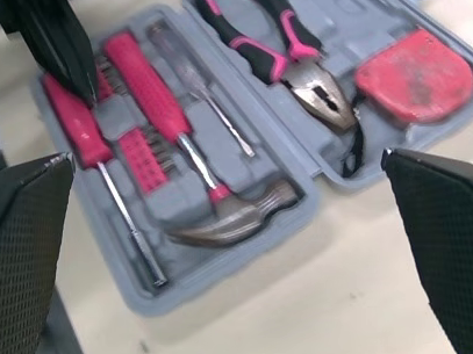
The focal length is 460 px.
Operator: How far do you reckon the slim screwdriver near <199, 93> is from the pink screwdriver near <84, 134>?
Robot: 7.8 cm.
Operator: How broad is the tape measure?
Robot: 5.5 cm.
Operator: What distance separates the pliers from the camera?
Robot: 28.0 cm.
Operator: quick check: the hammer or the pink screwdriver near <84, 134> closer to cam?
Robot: The hammer.
